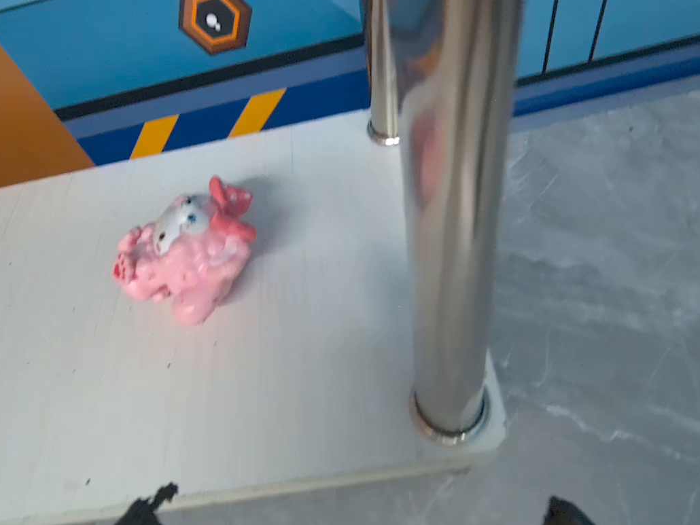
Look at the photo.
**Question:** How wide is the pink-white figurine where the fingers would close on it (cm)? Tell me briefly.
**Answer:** Just about 4.5 cm.

